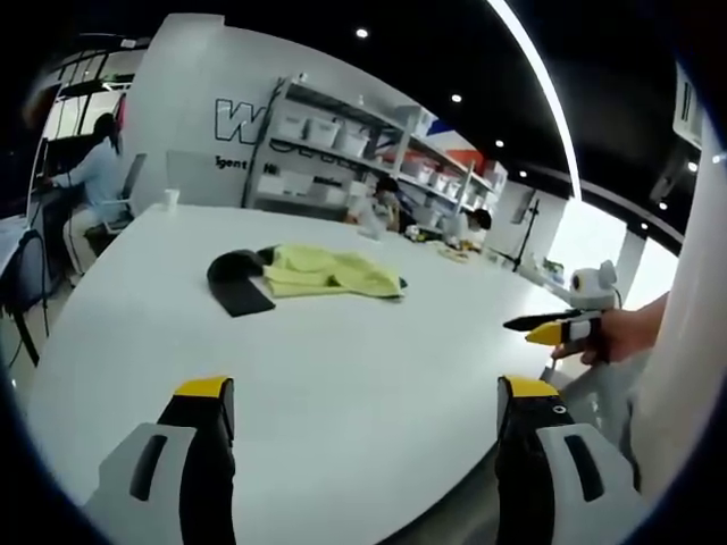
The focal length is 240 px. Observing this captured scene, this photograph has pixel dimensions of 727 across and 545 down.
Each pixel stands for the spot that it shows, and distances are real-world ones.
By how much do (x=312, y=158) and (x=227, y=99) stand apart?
1288mm

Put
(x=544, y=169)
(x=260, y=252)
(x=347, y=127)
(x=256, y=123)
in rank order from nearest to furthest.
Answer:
1. (x=260, y=252)
2. (x=256, y=123)
3. (x=347, y=127)
4. (x=544, y=169)

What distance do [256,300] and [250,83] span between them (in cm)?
267.8

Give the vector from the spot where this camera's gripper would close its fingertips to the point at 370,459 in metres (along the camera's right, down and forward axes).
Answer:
(0.006, 0.143, 0.071)

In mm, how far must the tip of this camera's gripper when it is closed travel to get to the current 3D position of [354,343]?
266

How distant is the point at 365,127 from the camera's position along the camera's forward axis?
2.780 meters

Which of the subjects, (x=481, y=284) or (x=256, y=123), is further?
(x=256, y=123)

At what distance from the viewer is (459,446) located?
8.94 inches

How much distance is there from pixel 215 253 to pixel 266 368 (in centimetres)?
37.7

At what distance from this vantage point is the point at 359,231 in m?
1.203

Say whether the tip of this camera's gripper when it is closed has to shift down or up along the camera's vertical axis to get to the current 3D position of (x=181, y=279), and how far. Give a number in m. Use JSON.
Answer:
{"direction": "up", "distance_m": 0.037}

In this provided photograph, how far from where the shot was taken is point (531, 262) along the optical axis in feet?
9.873

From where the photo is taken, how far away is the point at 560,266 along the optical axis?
10.290ft

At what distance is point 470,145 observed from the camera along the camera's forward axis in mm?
4167

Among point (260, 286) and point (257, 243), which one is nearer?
point (260, 286)

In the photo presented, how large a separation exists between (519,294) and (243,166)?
272.6cm

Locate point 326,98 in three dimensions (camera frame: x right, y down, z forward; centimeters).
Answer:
(-40.3, -171.6, 190.1)

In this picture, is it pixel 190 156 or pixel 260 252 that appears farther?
pixel 190 156

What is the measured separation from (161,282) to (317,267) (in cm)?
36.3

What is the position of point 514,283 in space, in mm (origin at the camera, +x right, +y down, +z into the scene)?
(925, 68, 1325)

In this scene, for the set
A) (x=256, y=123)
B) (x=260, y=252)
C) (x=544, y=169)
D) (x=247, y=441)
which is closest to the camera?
(x=247, y=441)

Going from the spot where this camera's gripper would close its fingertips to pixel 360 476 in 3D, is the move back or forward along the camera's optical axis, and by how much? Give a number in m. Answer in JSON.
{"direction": "forward", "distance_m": 0.048}

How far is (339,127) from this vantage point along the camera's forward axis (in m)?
2.006

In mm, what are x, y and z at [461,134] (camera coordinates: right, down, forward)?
(1808, -2649, 3835)

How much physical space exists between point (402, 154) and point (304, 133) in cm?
114.9

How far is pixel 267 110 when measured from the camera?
202.9cm

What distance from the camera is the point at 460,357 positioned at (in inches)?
16.76
